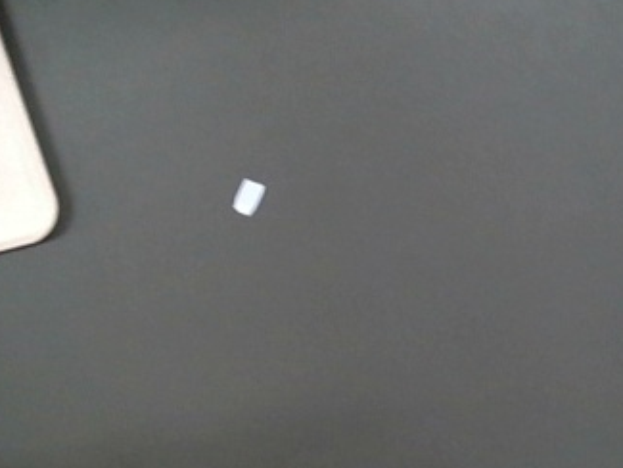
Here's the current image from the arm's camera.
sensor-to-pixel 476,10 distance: 630 mm.
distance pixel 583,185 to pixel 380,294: 206 mm.
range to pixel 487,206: 647 mm.
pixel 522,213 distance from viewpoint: 644 mm.
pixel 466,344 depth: 663 mm.
